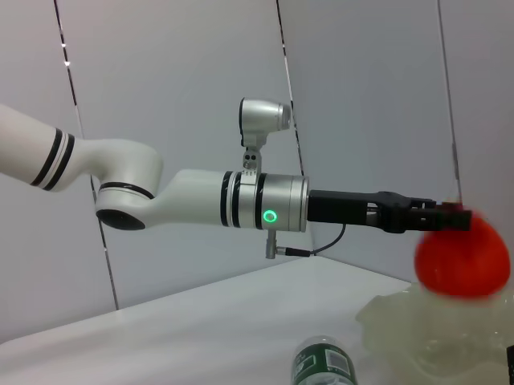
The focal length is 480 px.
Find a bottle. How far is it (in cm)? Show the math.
Location: (325, 365)
Edge pixels: (293, 360), (350, 360)
Apparent size = 350 - 293 = 57 px
Actual size: about 5.3 cm
Depth = focal length * actual size / apparent size = 480 * 5.3 / 57 = 44.6 cm
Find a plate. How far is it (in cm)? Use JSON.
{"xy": [418, 329], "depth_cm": 54.5}
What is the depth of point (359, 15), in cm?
74.0
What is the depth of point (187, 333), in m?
0.697
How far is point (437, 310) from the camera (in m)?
0.554
